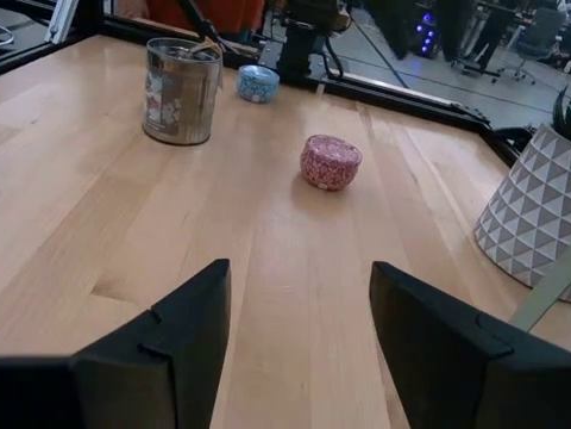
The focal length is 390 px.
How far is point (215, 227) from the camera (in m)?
0.322
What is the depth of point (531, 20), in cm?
406.0
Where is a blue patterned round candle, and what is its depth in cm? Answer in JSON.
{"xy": [258, 81], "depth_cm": 55.4}
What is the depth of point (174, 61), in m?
0.366
